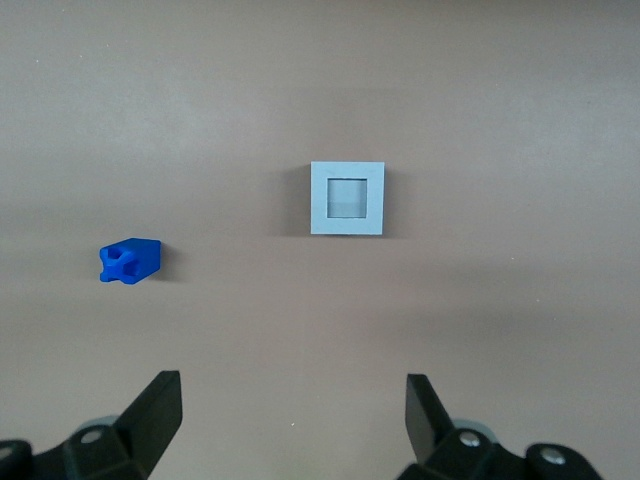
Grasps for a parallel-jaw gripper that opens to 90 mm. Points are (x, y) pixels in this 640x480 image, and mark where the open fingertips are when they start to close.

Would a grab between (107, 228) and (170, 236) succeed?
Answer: No

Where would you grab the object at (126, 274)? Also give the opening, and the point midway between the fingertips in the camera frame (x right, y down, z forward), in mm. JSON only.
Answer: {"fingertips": [[122, 231], [125, 291]], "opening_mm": 82, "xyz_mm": [-268, 28, 512]}

